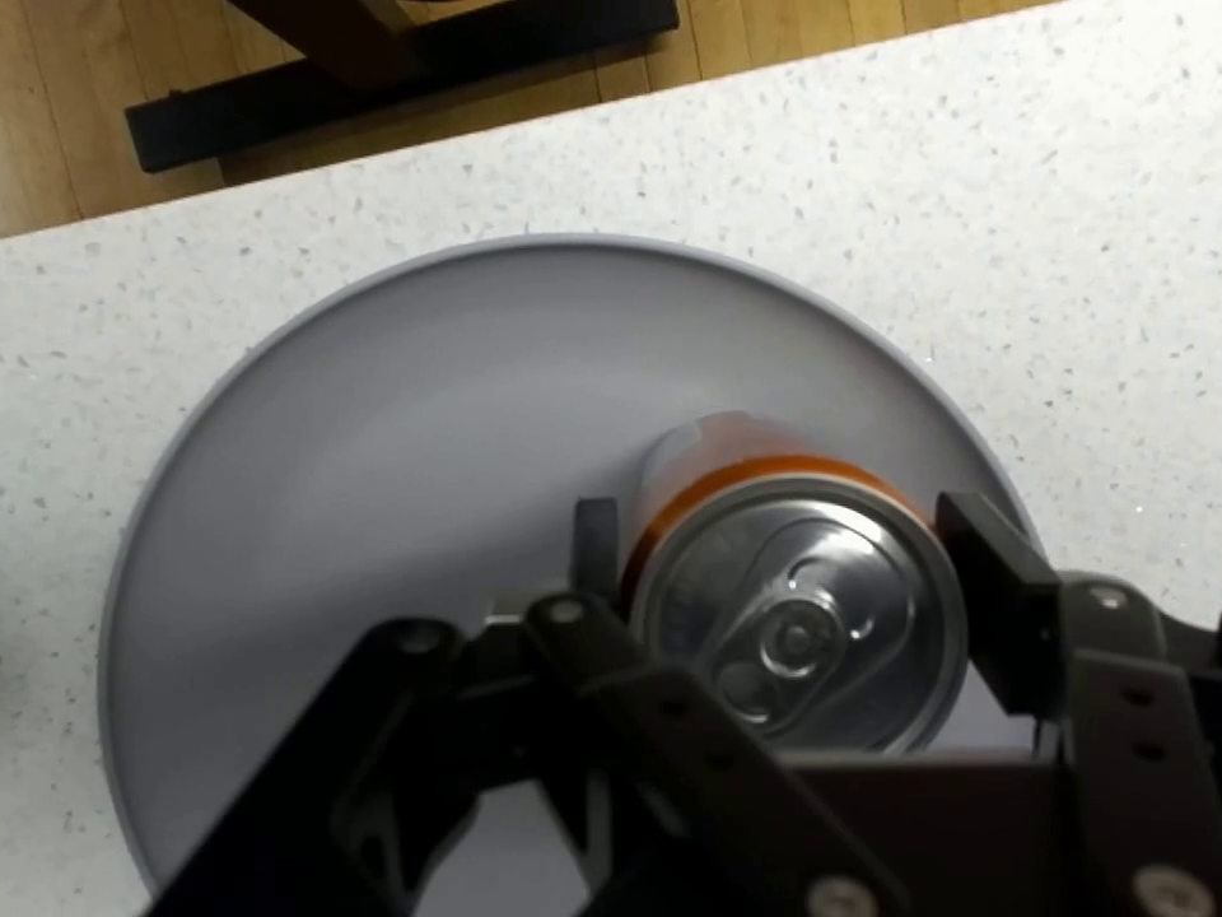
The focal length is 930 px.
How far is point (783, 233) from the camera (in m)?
0.247
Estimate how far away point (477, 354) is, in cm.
25.2
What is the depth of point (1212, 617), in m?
0.258
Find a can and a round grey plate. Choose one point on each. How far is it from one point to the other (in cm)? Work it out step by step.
Can: at (789, 577), depth: about 15.4 cm
Round grey plate: at (456, 403), depth: about 25.5 cm
Offset in the image plane: about 7.9 cm
Depth offset = 25.5 - 15.4 = 10.1 cm
Distance = sqrt(offset in the image plane^2 + depth offset^2) = sqrt(7.9^2 + 10.1^2) = 12.8 cm
